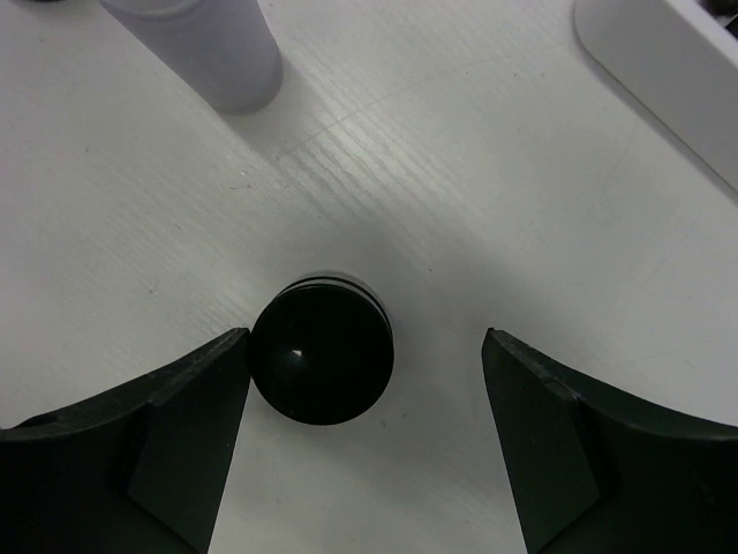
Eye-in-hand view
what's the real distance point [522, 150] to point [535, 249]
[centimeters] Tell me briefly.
Somewhere around 3.6 cm.

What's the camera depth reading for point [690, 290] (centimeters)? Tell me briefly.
About 16.8 cm from the camera.

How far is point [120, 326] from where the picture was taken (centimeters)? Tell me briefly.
About 16.8 cm from the camera.

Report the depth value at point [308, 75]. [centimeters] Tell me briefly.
Close to 15.8 cm.

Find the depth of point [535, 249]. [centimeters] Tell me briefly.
16.6 cm, roughly.

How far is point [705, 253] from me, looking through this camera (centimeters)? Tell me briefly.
Close to 16.6 cm.

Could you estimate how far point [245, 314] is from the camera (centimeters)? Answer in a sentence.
It's roughly 16.7 cm from the lens.

